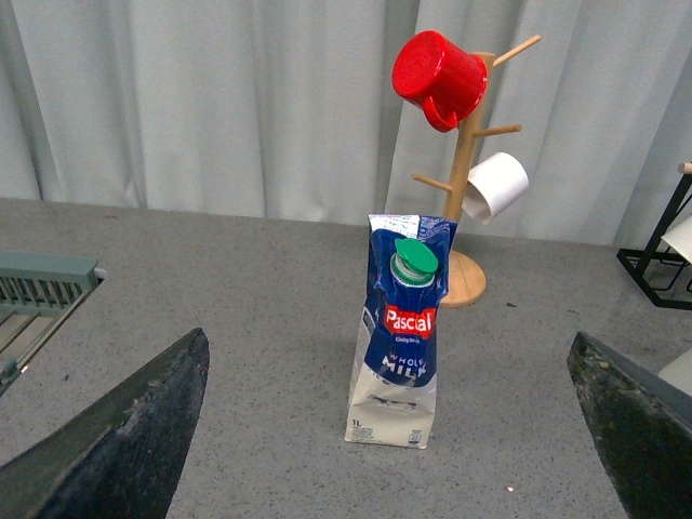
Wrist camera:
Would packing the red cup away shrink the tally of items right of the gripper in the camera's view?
Yes

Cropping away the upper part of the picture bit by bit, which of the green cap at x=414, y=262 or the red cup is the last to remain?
The green cap

